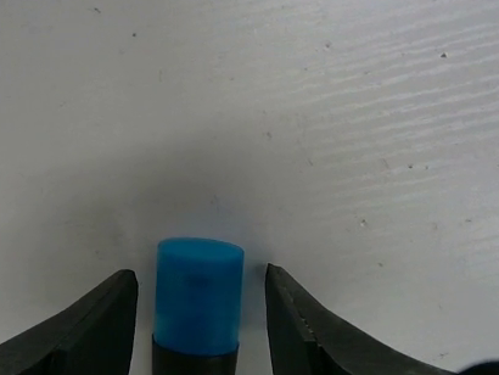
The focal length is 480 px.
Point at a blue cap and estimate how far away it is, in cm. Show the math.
Pixel: (200, 270)
Endpoints: (194, 354), (201, 239)
Span in the image = sqrt((201 - 194)^2 + (354 - 239)^2) = 115 px
True span ≈ 3.5 cm
Depth = focal length * true span / span in the image = 480 * 3.5 / 115 = 14.6 cm
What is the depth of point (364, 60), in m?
0.134
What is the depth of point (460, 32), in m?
0.130
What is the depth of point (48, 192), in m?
0.154
